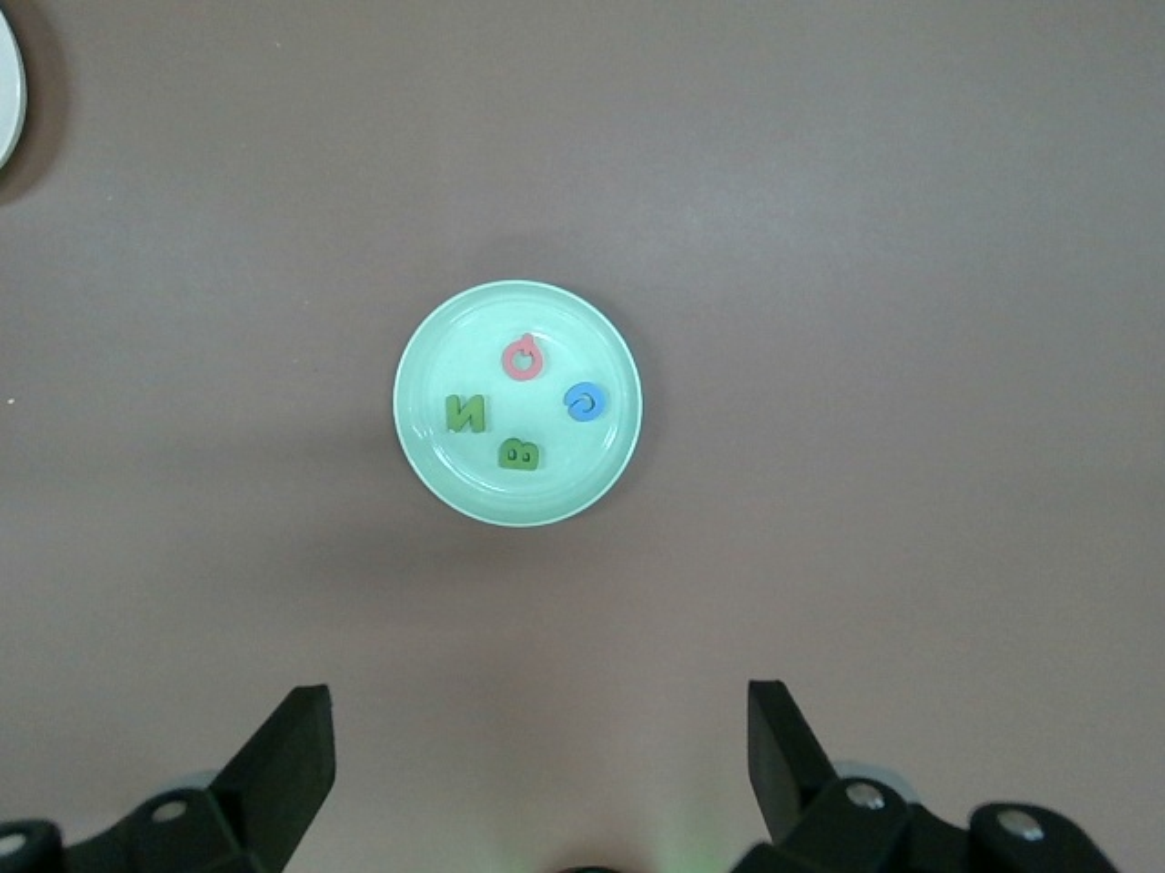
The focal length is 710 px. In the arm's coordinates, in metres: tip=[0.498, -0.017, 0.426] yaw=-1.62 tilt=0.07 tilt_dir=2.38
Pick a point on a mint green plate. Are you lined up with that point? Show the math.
Mint green plate: pixel (519, 431)
Where the gripper would land: (591, 426)
Gap right in the picture ≈ -0.060 m
Gap up in the picture ≈ -0.005 m
Picture right, in the arm's axes = (cos(yaw), sin(yaw)) = (cos(-1.62), sin(-1.62)) = (-0.049, -0.999)
Picture up, in the arm's axes = (-sin(yaw), cos(yaw)) = (0.999, -0.049)
Move = gap right × picture right + gap up × picture up = -0.060 × (-0.049, -0.999) + (-0.005) × (0.999, -0.049) = (-0.002, 0.060) m
Target = tip + move = (0.498, -0.017) + (-0.002, 0.060) = (0.496, 0.043) m
Distance to move = √((-0.002)² + 0.060²) = 0.060 m
Lined up (within 0.02 m)? 0.060 ≥ 0.02, so no
